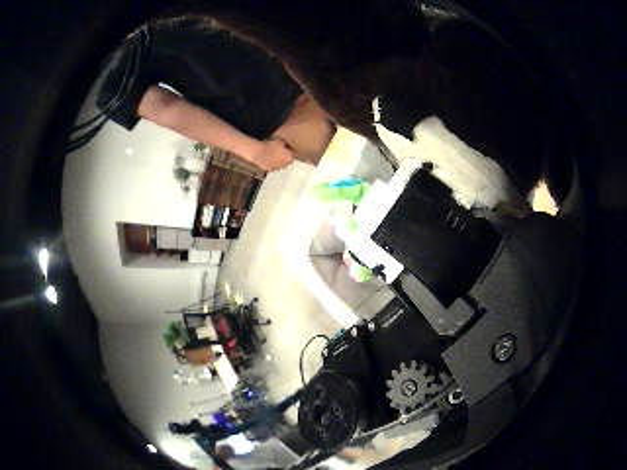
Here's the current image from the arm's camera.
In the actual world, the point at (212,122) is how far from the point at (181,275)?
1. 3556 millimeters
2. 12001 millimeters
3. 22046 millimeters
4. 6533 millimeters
1
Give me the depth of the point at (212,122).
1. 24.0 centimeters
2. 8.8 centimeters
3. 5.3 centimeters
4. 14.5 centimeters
1
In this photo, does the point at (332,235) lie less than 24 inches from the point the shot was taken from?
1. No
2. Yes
2
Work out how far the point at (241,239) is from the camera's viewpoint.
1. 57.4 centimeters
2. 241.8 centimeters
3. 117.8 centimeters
2
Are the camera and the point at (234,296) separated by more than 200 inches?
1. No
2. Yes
1
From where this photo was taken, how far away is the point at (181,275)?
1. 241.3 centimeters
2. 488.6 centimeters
1
